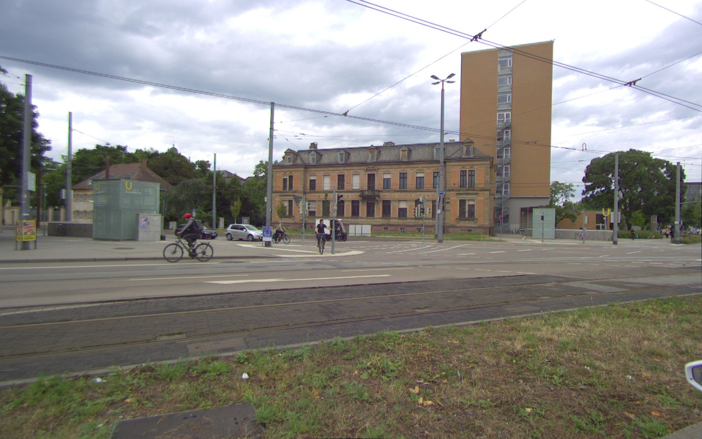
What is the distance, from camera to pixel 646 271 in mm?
12247

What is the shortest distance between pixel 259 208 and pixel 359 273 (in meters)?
66.1

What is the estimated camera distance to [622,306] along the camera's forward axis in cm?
633

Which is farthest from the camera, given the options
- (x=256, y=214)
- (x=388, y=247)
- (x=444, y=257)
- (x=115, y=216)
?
(x=256, y=214)

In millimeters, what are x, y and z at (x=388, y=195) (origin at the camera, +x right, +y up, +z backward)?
(5448, 4071, -56708)

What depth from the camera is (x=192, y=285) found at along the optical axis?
26.5 ft

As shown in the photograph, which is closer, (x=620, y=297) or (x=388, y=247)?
(x=620, y=297)

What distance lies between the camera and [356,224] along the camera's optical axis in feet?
157

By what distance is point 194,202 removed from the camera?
2279 inches

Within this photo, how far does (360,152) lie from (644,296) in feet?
180

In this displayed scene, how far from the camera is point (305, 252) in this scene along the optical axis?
59.1 feet

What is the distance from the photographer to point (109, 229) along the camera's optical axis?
81.8ft

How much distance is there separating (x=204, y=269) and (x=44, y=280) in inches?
148

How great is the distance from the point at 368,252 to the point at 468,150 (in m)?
38.7

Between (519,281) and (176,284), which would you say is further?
(519,281)

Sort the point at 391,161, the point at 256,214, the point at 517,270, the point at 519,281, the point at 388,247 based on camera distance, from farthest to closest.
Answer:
1. the point at 256,214
2. the point at 391,161
3. the point at 388,247
4. the point at 517,270
5. the point at 519,281

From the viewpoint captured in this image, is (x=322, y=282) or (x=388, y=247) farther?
(x=388, y=247)

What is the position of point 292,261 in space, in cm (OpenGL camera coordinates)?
(-230, -142, -1362)

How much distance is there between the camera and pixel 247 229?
32.7 metres

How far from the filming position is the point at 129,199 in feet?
82.3

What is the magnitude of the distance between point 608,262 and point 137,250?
1997 centimetres

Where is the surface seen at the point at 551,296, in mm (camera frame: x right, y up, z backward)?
(4168, -1497, -7588)

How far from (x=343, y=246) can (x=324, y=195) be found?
26918 millimetres
